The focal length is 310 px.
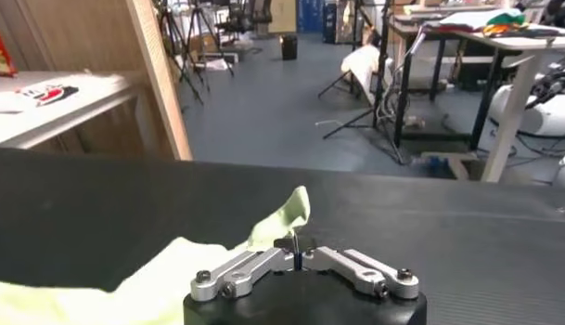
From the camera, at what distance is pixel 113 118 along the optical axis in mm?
1078

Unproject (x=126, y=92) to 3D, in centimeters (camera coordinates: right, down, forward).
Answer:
(-49.5, -22.2, 96.5)

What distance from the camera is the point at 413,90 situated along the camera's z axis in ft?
9.97

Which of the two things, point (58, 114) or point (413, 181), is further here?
point (58, 114)

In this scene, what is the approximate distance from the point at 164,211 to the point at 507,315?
0.33 m

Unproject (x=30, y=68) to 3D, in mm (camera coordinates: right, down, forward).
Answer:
(-1094, -408, 1310)

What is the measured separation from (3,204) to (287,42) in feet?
15.76

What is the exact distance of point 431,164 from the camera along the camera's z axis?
1852 millimetres

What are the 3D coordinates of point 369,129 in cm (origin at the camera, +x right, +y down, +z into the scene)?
(67.7, -25.5, 238.7)

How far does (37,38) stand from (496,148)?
1.97 metres

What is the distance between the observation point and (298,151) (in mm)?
2174

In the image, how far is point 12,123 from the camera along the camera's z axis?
664 mm

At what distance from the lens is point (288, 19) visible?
680.7cm

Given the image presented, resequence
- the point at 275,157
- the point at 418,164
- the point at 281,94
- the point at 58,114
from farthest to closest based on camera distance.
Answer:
the point at 281,94, the point at 275,157, the point at 418,164, the point at 58,114

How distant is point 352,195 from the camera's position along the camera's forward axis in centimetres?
35.7

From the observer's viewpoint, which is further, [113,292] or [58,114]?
[58,114]

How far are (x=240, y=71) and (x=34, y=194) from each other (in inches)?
163.66

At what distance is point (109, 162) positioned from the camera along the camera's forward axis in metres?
0.46

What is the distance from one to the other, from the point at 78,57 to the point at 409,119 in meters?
2.15

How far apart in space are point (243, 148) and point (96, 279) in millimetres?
2025

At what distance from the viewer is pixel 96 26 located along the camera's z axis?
1.21 meters

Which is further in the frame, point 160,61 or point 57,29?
point 57,29

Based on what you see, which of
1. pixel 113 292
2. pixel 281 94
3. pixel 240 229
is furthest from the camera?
pixel 281 94
